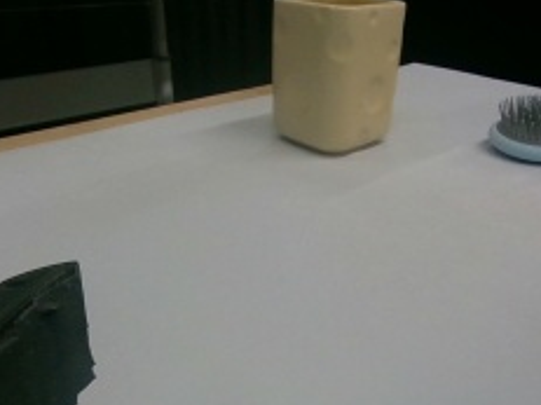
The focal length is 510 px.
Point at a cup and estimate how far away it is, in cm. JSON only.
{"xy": [336, 29], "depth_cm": 36.4}
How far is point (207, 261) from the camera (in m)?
0.281
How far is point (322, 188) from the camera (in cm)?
36.4
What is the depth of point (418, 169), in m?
0.398
